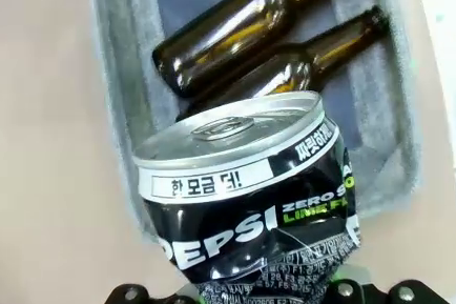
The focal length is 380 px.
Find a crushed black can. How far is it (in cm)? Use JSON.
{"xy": [248, 182], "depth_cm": 9.7}
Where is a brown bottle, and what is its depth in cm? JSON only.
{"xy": [220, 40], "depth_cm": 28.8}
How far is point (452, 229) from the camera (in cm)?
32.1
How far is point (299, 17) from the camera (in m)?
0.29
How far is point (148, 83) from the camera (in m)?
0.35
